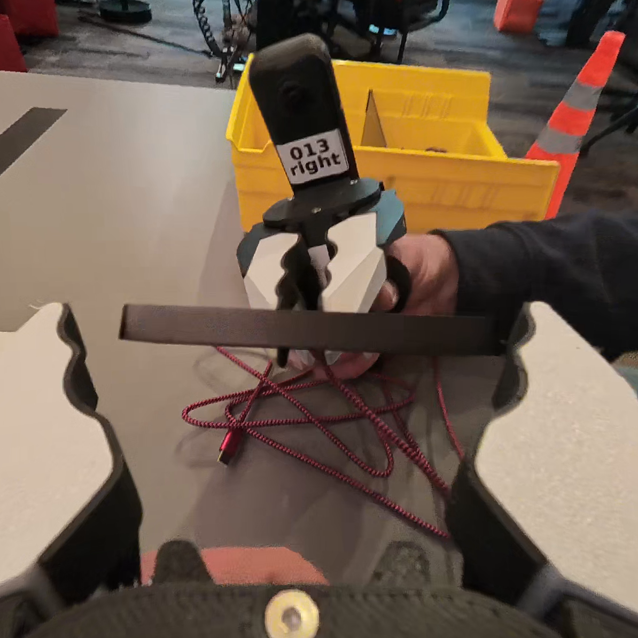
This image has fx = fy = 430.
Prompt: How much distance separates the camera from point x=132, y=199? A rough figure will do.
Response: That's 45 cm.

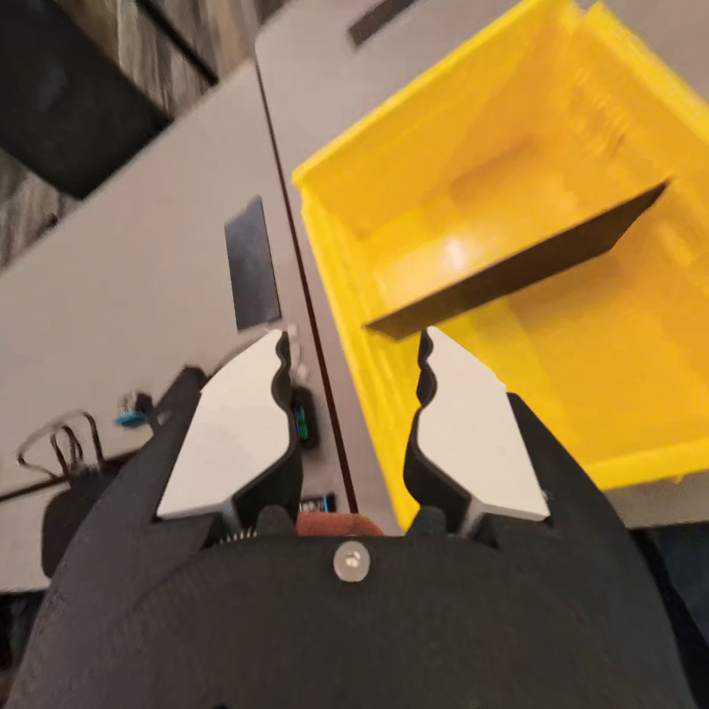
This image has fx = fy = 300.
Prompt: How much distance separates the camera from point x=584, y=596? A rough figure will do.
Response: That's 5 cm.

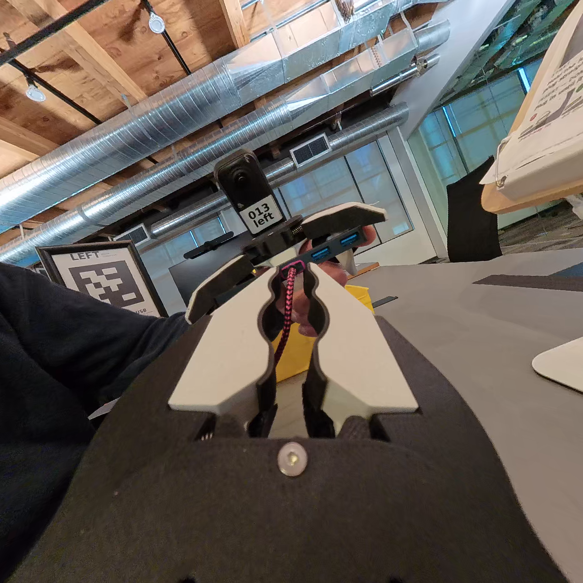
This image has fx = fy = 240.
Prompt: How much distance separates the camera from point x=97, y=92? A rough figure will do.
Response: That's 257 cm.

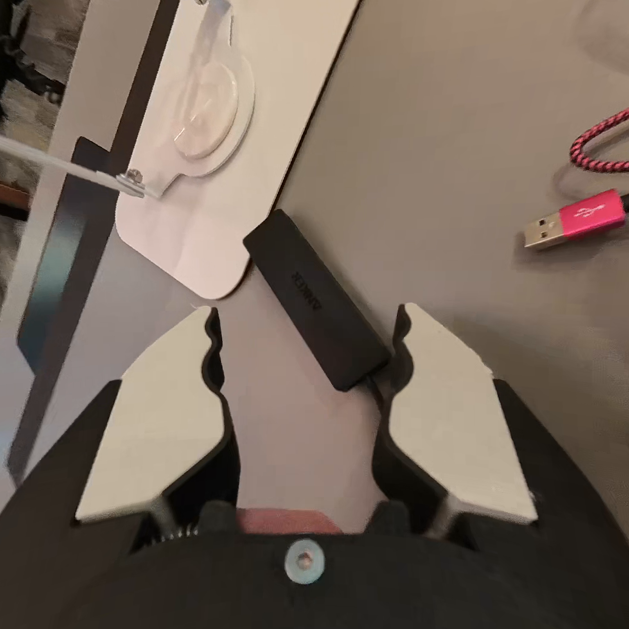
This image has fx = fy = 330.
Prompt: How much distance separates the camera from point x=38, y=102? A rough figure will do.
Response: That's 216 cm.

